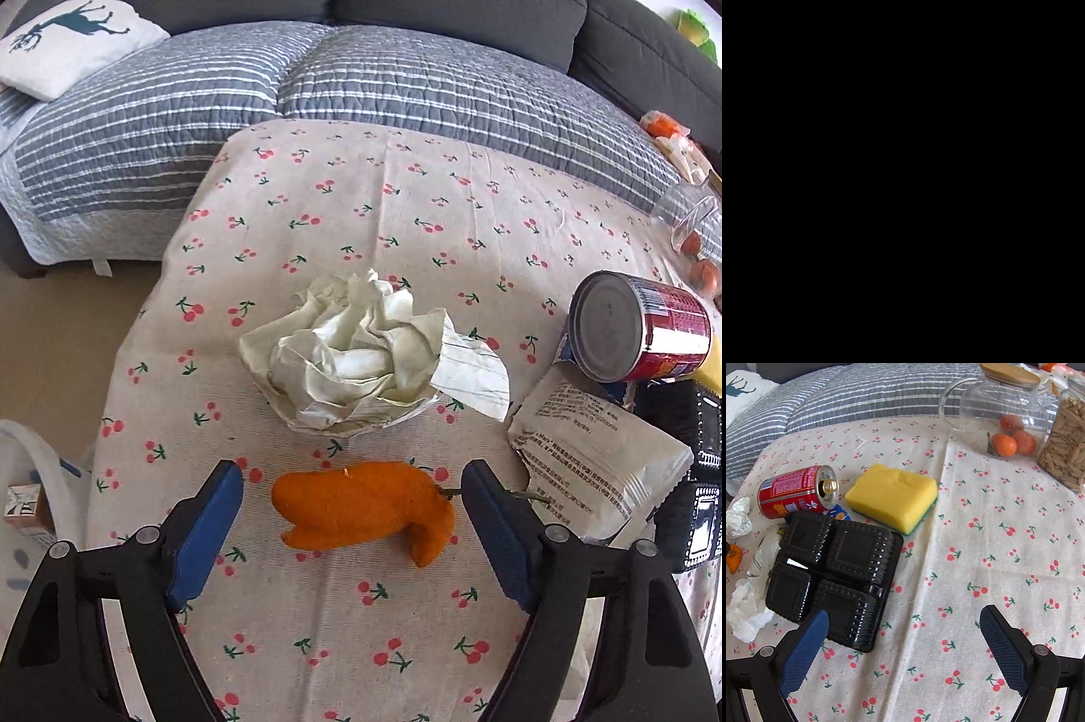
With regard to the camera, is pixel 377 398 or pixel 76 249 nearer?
pixel 377 398

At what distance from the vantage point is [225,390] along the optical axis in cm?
14.5

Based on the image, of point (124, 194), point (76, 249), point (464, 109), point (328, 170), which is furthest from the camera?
point (76, 249)

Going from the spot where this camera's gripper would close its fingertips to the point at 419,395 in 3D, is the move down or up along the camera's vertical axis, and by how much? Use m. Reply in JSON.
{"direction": "up", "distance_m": 0.029}

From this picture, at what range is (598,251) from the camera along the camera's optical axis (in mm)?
226

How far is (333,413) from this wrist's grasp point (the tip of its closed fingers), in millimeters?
28

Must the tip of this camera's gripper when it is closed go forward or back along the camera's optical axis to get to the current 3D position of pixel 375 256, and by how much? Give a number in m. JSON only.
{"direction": "forward", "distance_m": 0.056}

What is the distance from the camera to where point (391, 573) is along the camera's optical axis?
0.115m

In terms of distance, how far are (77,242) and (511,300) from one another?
0.627 meters

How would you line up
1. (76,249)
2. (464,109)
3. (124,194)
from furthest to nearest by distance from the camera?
(76,249)
(124,194)
(464,109)

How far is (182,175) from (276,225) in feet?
0.799

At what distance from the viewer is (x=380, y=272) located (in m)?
0.181

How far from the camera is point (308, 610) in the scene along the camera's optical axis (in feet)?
0.342

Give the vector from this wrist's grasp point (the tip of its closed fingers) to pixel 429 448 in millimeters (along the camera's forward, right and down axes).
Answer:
(12, 32, -3)

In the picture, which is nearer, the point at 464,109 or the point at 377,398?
the point at 377,398

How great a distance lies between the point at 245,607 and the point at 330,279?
0.501ft

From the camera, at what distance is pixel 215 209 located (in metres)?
0.200

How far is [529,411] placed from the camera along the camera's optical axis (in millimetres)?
152

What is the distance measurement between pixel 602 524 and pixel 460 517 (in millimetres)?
63

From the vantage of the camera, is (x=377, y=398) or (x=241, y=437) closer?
(x=377, y=398)

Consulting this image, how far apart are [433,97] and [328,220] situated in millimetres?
217

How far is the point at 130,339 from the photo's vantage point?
15.6 cm

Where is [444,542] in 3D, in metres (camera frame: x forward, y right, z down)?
(0.114, 0.033, 0.069)

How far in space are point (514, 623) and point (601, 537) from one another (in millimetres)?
53

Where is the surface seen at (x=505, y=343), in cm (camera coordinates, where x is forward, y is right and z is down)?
(17.0, 7.7, -1.0)

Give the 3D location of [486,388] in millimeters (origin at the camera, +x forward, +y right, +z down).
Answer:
(106, 41, 9)

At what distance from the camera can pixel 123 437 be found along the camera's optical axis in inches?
5.20
